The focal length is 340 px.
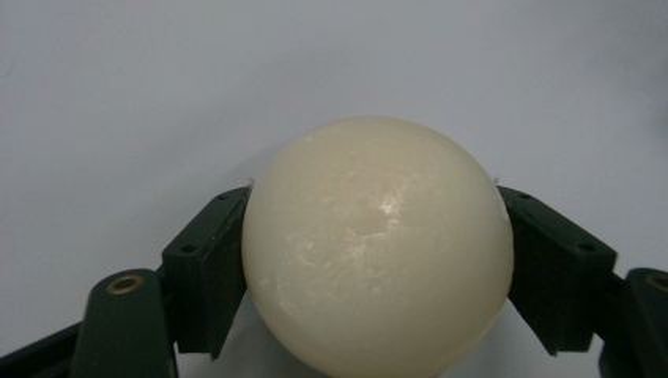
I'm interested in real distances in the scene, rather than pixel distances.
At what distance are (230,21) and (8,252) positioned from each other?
11.9 cm

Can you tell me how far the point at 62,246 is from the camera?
4.20 inches

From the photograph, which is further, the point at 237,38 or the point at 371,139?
the point at 237,38

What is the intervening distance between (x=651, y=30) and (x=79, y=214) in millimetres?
252

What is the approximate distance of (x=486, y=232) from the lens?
0.072 m

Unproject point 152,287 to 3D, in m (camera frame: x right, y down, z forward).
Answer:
(-0.034, 0.018, 0.063)

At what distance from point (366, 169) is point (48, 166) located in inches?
4.55

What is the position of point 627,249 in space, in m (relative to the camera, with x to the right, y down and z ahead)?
(0.099, 0.020, 0.114)

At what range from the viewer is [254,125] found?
0.424ft

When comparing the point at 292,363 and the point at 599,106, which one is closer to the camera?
the point at 292,363

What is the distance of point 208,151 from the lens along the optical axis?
0.124 meters

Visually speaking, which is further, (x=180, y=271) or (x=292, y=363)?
(x=292, y=363)

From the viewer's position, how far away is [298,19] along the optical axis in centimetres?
15.4

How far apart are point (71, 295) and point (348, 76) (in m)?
0.122

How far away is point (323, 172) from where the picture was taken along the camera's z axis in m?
0.076

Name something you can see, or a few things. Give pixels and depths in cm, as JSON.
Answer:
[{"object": "cream ball", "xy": [377, 249], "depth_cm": 6.7}]

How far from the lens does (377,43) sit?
0.492ft

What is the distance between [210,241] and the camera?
6.9 cm
